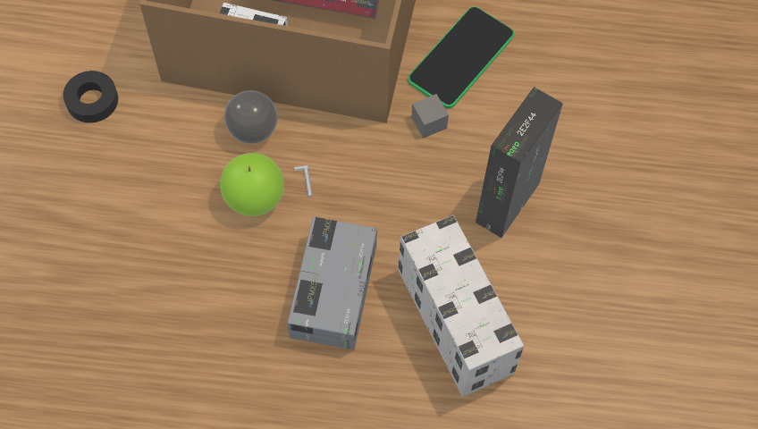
Can you see whether the box seen at <459, 306> or the phone seen at <461, 56> is farther from the camera?
Answer:
the phone
Please tell me the depth of the cube seen at <429, 115> as seen from the camera. [cm] Round it. Say it as you would aloud.
Answer:
one hundred fifty-one centimetres
Depth to the ball seen at <250, 117>, please. [cm] Round it. Say it as you would aloud.
Answer:
one hundred forty-seven centimetres
From the camera, how far is the spot at <229, 58> (cm)? Round it. Say it as you would aloud.
Answer:
one hundred forty-eight centimetres
How far is the spot at <161, 0> from where the picture was taken (cm)? Round it. Say it as you would aloud.
Answer:
one hundred forty-seven centimetres
Need depth of the spot at <249, 319> from the camera. [cm] Round it. Say it as you would aloud.
Answer:
one hundred forty-two centimetres
